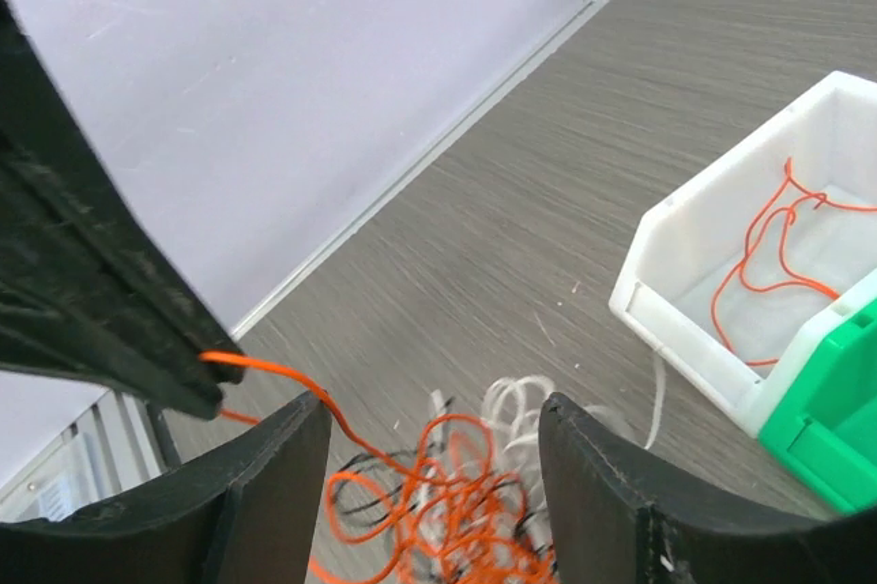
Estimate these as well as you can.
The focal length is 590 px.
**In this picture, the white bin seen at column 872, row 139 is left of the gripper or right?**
Right, judging by the image.

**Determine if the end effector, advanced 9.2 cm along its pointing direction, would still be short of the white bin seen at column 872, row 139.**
yep

